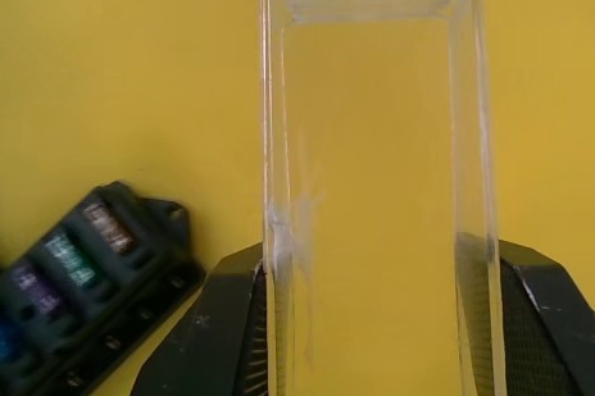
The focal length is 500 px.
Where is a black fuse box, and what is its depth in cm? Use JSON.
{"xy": [5, 372], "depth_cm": 15.7}
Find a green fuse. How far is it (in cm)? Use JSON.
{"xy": [59, 244], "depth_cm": 16.5}
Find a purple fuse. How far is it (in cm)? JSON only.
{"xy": [45, 300], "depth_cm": 16.2}
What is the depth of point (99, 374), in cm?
17.1
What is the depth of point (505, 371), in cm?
7.5
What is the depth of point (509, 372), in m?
0.07
